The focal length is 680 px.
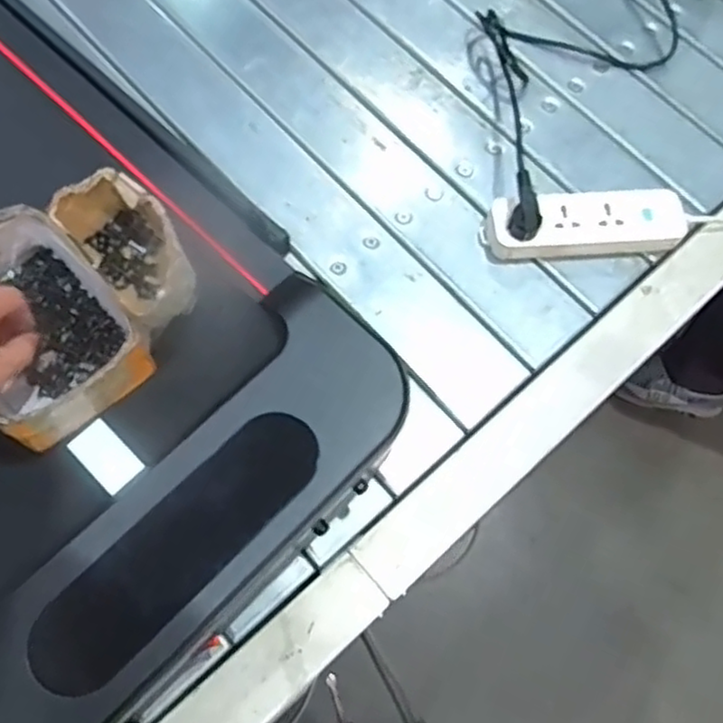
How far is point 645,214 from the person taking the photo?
765mm

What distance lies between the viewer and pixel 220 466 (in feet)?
1.87

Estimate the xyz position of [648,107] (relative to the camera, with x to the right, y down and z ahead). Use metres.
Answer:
(0.370, -0.328, 0.878)

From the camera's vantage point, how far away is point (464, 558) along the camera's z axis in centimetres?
143.6

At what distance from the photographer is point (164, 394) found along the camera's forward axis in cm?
63.4

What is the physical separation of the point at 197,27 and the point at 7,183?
39.9 centimetres

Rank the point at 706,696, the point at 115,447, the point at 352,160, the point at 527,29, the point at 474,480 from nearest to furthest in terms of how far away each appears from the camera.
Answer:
the point at 115,447, the point at 474,480, the point at 352,160, the point at 527,29, the point at 706,696

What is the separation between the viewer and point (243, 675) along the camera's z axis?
0.61 m

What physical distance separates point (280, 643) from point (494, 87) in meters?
0.70

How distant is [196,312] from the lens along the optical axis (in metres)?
0.65

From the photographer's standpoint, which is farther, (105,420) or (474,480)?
(474,480)

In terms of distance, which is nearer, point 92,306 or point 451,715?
point 92,306

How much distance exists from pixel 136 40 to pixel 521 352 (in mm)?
636

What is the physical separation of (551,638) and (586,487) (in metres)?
0.31

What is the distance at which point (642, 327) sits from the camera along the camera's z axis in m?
0.76

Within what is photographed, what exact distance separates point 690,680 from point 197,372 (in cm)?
122.8

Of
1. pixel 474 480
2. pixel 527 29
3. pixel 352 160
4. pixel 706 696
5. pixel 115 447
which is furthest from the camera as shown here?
pixel 706 696

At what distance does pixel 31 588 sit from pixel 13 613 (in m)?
0.02

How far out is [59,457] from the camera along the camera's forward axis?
0.59 m

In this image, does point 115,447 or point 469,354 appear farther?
point 469,354

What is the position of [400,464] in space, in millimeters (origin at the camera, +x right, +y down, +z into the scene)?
(40, 105, 689)

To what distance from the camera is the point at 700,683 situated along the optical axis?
133.7 cm

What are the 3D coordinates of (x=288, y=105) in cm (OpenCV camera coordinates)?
(-9.1, -31.9, 84.9)
